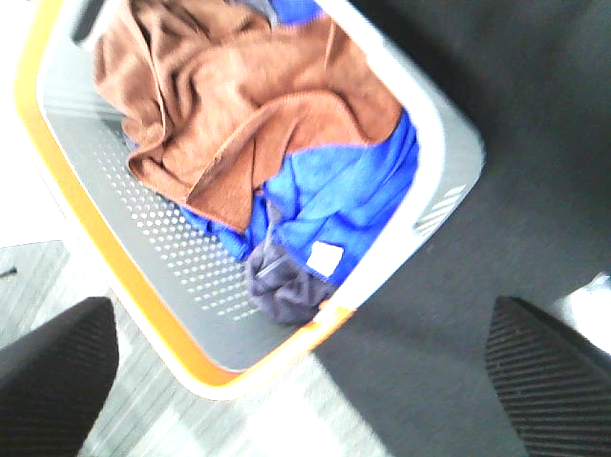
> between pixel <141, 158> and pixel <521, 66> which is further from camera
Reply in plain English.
Comparing pixel <521, 66> and pixel <141, 158>, the more distant object is pixel <141, 158>.
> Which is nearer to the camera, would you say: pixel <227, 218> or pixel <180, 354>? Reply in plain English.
Of pixel <227, 218> and pixel <180, 354>, the shallower in depth is pixel <180, 354>.
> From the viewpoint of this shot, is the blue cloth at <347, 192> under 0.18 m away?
no
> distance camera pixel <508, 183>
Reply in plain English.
The camera's distance to pixel <508, 183> comes out to 0.394 m.
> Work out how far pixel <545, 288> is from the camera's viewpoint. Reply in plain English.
From the lens, pixel <545, 288> is about 0.385 m away.
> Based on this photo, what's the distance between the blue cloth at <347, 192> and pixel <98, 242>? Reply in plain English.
The segment joining the blue cloth at <347, 192> and pixel <98, 242> has a length of 0.209 m.
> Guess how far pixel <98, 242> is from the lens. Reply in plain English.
The camera sees pixel <98, 242> at a depth of 0.390 m.
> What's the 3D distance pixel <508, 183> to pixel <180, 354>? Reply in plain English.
A string stretched from pixel <508, 183> to pixel <180, 354> would measure 0.294 m.
